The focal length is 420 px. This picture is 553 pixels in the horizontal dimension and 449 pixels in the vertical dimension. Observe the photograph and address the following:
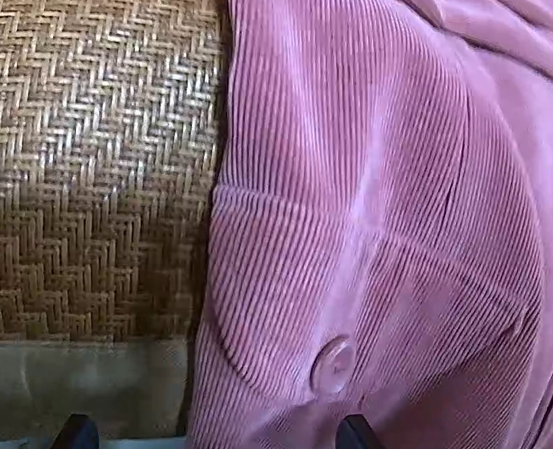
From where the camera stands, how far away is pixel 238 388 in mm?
95

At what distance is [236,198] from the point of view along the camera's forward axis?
9.4 cm

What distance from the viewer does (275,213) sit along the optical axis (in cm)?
9.3

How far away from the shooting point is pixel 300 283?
95mm

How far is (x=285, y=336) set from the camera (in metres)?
0.095

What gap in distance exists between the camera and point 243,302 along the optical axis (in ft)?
0.305

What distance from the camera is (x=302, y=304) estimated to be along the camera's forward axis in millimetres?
96

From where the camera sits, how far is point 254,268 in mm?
93

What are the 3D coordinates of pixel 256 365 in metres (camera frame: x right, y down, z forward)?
(-0.004, 0.033, 0.094)

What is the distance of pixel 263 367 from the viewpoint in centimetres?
9.5
